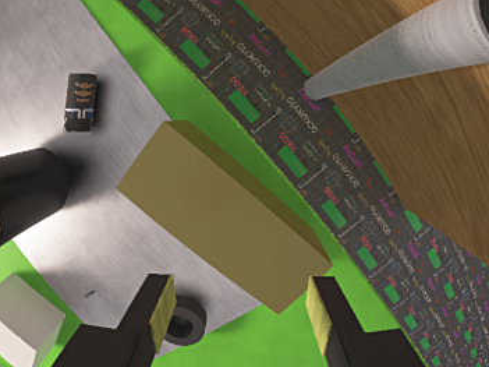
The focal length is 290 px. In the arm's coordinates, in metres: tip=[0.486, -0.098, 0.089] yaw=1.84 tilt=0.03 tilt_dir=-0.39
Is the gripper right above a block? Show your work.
Block: pixel (224, 215)
Going straight down, the gripper lands at: (243, 238)
Error right in the image ≈ -0.012 m
Error up in the image ≈ 0.015 m
Image right, in the arm's axes = (cos(yaw), sin(yaw)) = (cos(1.84), sin(1.84)) = (-0.266, 0.964)
Image up, in the arm's axes = (-sin(yaw), cos(yaw)) = (-0.964, -0.266)
Move = error right * image right + error up * image up = -0.012 * (-0.266, 0.964) + 0.015 * (-0.964, -0.266) = (-0.011, -0.016) m
Goal = tip + move = (0.486, -0.098) + (-0.011, -0.016) = (0.475, -0.114) m
Distance to move = sqrt((-0.011)^2 + (-0.016)^2) = 0.019 m
Lined up (within 0.02 m)? 0.019 < 0.02, so yes
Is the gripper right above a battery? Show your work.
Battery: pixel (80, 102)
Going straight down, the gripper lands at: (243, 238)
Error right in the image ≈ -0.137 m
Error up in the image ≈ 0.094 m
Image right, in the arm's axes = (cos(yaw), sin(yaw)) = (cos(1.84), sin(1.84)) = (-0.266, 0.964)
Image up, in the arm's axes = (-sin(yaw), cos(yaw)) = (-0.964, -0.266)
Move = error right * image right + error up * image up = -0.137 * (-0.266, 0.964) + 0.094 * (-0.964, -0.266) = (-0.054, -0.157) m
Goal = tip + move = (0.486, -0.098) + (-0.054, -0.157) = (0.432, -0.255) m
Distance to move = sqrt((-0.054)^2 + (-0.157)^2) = 0.166 m
Lined up (within 0.02 m)? 0.166 >= 0.02, so no
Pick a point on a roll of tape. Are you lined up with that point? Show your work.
Roll of tape: pixel (187, 332)
Going straight down, the gripper lands at: (243, 238)
Error right in the image ≈ -0.059 m
Error up in the image ≈ -0.137 m
Image right, in the arm's axes = (cos(yaw), sin(yaw)) = (cos(1.84), sin(1.84)) = (-0.266, 0.964)
Image up, in the arm's axes = (-sin(yaw), cos(yaw)) = (-0.964, -0.266)
Move = error right * image right + error up * image up = -0.059 * (-0.266, 0.964) + (-0.137) * (-0.964, -0.266) = (0.148, -0.020) m
Goal = tip + move = (0.486, -0.098) + (0.148, -0.020) = (0.634, -0.118) m
Distance to move = sqrt(0.148^2 + (-0.020)^2) = 0.149 m
Lined up (within 0.02 m)? 0.149 >= 0.02, so no
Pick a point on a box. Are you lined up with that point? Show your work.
Box: pixel (18, 323)
Going straight down, the gripper lands at: (243, 238)
Error right in the image ≈ -0.252 m
Error up in the image ≈ -0.125 m
Image right, in the arm's axes = (cos(yaw), sin(yaw)) = (cos(1.84), sin(1.84)) = (-0.266, 0.964)
Image up, in the arm's axes = (-sin(yaw), cos(yaw)) = (-0.964, -0.266)
Move = error right * image right + error up * image up = -0.252 * (-0.266, 0.964) + (-0.125) * (-0.964, -0.266) = (0.188, -0.210) m
Goal = tip + move = (0.486, -0.098) + (0.188, -0.210) = (0.674, -0.308) m
Distance to move = sqrt(0.188^2 + (-0.210)^2) = 0.282 m
Lined up (within 0.02 m)? 0.282 >= 0.02, so no
